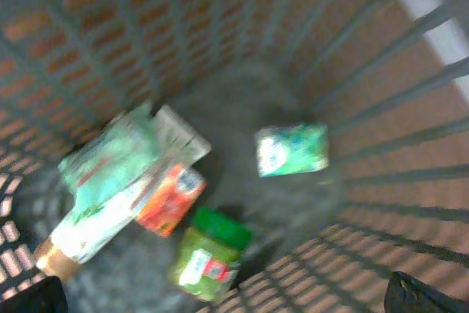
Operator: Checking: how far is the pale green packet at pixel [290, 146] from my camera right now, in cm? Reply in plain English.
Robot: The pale green packet at pixel [290, 146] sits 37.0 cm from the camera.
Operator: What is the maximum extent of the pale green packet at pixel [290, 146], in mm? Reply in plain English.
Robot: Measured end to end, the pale green packet at pixel [290, 146] is approximately 83 mm.
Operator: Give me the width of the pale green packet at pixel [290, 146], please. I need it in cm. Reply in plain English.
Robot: The real width of the pale green packet at pixel [290, 146] is roughly 5.2 cm.
